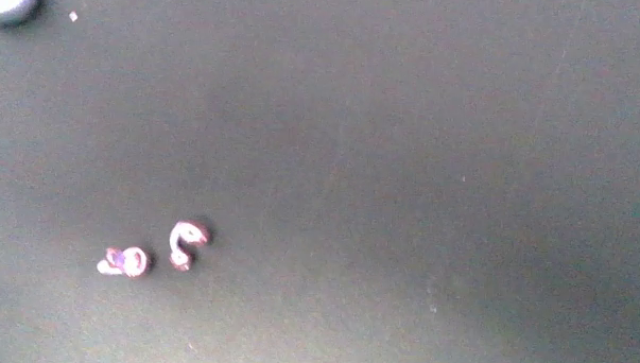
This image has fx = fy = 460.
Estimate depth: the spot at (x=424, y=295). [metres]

0.242 m

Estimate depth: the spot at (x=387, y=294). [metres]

0.247 m

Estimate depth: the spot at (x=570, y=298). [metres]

0.226 m

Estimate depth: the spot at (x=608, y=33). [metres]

0.266 m

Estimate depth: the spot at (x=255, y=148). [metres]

0.297 m

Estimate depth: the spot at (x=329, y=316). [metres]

0.250 m

